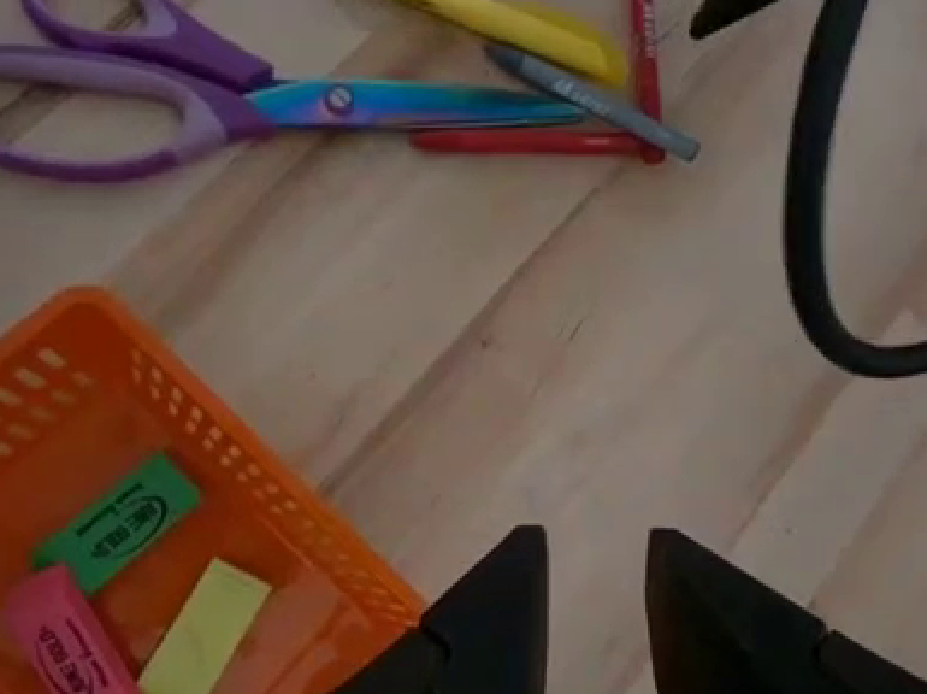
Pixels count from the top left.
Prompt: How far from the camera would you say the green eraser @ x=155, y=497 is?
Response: Approximately 23.4 centimetres

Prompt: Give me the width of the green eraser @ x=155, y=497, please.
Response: Approximately 1.9 centimetres

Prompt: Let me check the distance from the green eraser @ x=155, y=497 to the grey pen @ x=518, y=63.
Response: Approximately 19.6 centimetres

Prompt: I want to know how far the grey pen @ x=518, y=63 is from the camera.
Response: Approximately 28.4 centimetres

